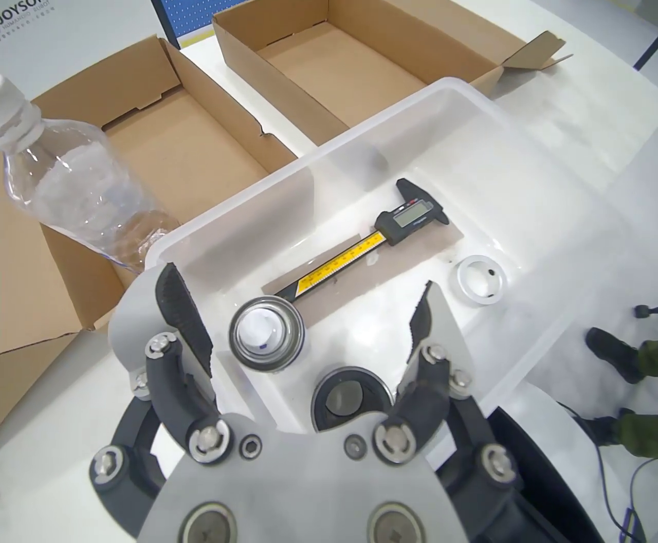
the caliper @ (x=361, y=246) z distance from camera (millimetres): 251
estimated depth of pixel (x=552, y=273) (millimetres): 202
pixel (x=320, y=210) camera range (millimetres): 248
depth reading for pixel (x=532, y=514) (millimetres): 488
